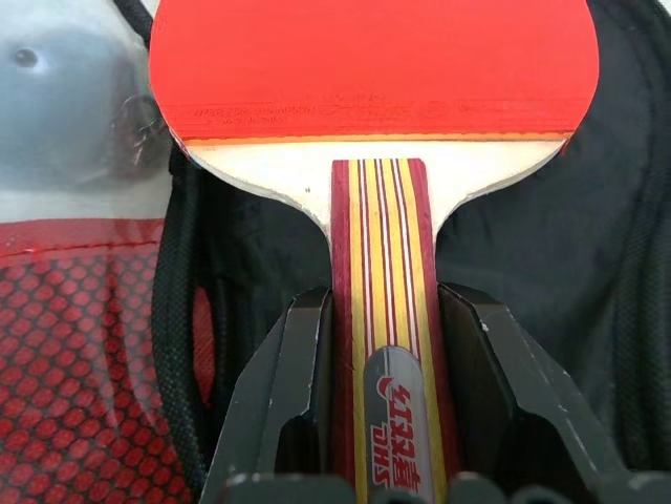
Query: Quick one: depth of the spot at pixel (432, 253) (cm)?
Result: Maybe 9.6 centimeters.
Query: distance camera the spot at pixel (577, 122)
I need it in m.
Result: It's 0.117 meters away.
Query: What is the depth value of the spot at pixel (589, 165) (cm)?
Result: I'd estimate 14.6 centimeters.
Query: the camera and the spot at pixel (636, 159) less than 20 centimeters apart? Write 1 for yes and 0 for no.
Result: 1
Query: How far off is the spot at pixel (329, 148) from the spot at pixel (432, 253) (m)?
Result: approx 0.041 meters
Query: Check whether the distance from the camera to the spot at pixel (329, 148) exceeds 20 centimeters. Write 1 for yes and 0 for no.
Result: 0
